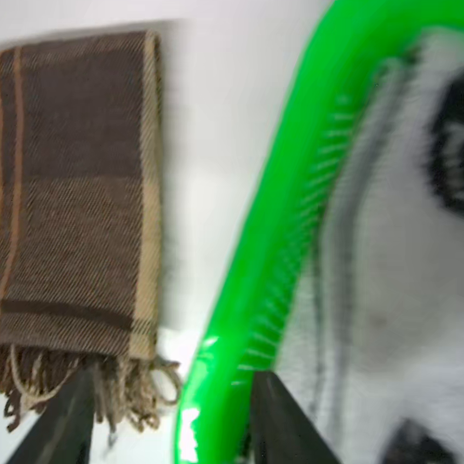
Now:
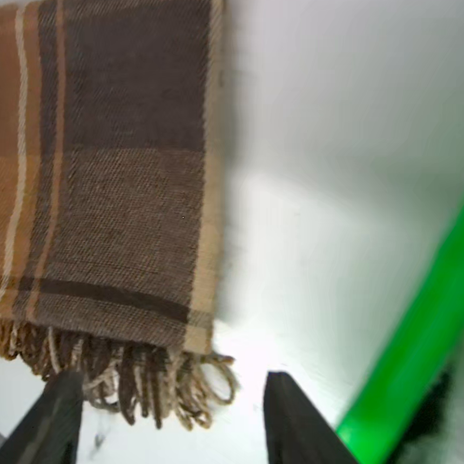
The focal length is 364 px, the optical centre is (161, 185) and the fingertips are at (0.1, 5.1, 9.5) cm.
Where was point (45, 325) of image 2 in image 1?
[7, 344]
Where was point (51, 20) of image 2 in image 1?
[10, 67]
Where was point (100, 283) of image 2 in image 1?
[55, 300]
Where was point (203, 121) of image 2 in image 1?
[140, 152]
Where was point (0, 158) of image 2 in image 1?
out of view
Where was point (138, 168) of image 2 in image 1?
[87, 195]
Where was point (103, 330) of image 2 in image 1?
[58, 343]
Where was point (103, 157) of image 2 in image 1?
[57, 186]
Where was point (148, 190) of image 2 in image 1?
[96, 214]
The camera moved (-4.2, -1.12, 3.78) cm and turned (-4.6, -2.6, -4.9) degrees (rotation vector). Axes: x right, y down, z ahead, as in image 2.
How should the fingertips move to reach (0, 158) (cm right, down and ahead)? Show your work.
Same point in image 1: out of view, so can't triangulate
Depth by eye ~ 27.7 cm
Right of the camera ~ -12.3 cm
Down from the camera ~ -1.9 cm
From the fingertips = (right, down, depth) - fingertips = (-12.3, -1.9, 27.7) - (0.1, 5.1, 9.5) = (-12.4, -7.0, 18.2) cm
Between the fingers? no
